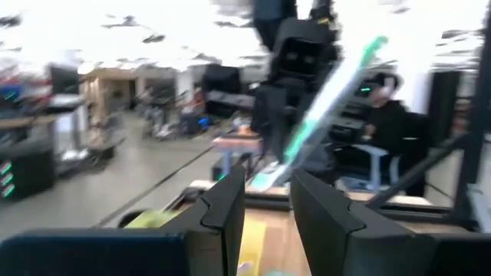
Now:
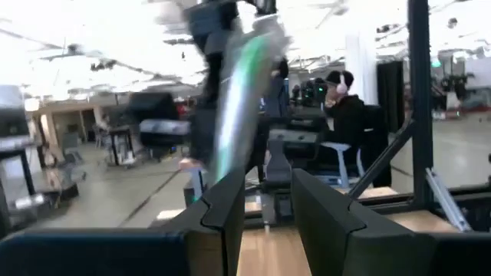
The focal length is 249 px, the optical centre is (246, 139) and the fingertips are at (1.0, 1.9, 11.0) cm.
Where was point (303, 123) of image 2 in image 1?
[351, 111]
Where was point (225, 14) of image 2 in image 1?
[286, 1]
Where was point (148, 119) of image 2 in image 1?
[216, 90]
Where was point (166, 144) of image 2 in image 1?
[223, 115]
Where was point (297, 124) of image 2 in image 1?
[346, 111]
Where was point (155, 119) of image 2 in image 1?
[221, 90]
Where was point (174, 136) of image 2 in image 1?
[235, 108]
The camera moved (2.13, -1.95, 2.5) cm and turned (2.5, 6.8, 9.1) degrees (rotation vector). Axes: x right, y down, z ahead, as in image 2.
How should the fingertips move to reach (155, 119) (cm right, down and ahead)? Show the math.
Match in image 1: (221, 90)
Lens distortion: small
With the camera's turn undone = (221, 90) rotated by (-2.5, -6.8, -9.1) degrees = (184, 107)
Parallax in x = 184 - 155 = 29 px
Pixels from centre = 184 - 246 = -62 px
Depth = (focal length · move right - pixels from centre · move ahead) / parallax = (249 · 2.13 - (-62) · 2.5) / 29 = (530.37 - (-155)) / 29 = 685.37 / 29 = 23.6 cm
Right of the camera = (x - centre x) · depth / focal length = (155 - 246) · 23.6 / 249 = -8.6 cm
Down from the camera = (y - centre y) · depth / focal length = (119 - 139) · 23.6 / 249 = -1.9 cm
From the fingertips = (right, down, depth) - fingertips = (-8.6, -1.9, 23.6) - (1.0, 1.9, 11.0) = (-9.6, -3.8, 12.6) cm
If I closed now, would that point be between the fingertips? no
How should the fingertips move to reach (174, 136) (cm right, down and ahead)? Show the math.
Match in image 1: (235, 108)
Lens distortion: small
With the camera's turn undone = (235, 108) rotated by (-2.5, -6.8, -9.1) degrees = (201, 123)
Parallax in x = 201 - 174 = 27 px
Pixels from centre = 201 - 246 = -45 px
Depth = (focal length · move right - pixels from centre · move ahead) / parallax = (249 · 2.13 - (-45) · 2.5) / 27 = (530.37 - (-112.5)) / 27 = 642.87 / 27 = 23.8 cm
Right of the camera = (x - centre x) · depth / focal length = (174 - 246) · 23.8 / 249 = -6.9 cm
Down from the camera = (y - centre y) · depth / focal length = (136 - 139) · 23.8 / 249 = -0.3 cm
From the fingertips = (right, down, depth) - fingertips = (-6.9, -0.3, 23.8) - (1.0, 1.9, 11.0) = (-7.9, -2.2, 12.8) cm
If I closed now, would that point be between the fingertips? no
